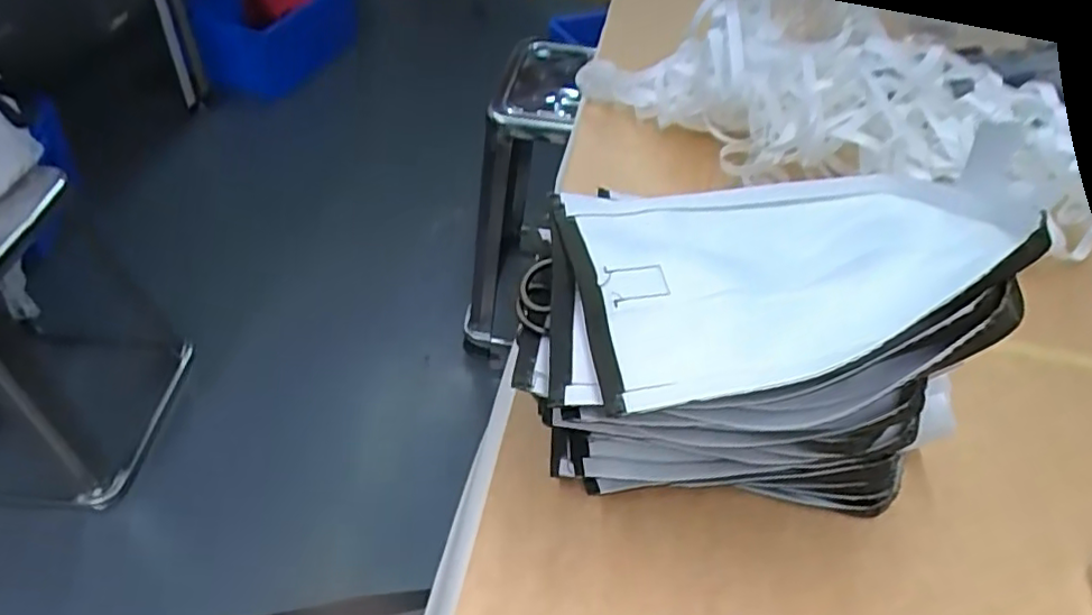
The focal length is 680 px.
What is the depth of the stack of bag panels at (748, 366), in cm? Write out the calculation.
Opposite edges: (521, 286), (1021, 323)
Physical size: about 24.4 cm
Apparent size = sqrt((1021 - 521)^2 + (323 - 286)^2) = 501 px
Depth = focal length * physical size / apparent size = 680 * 24.4 / 501 = 33.1 cm
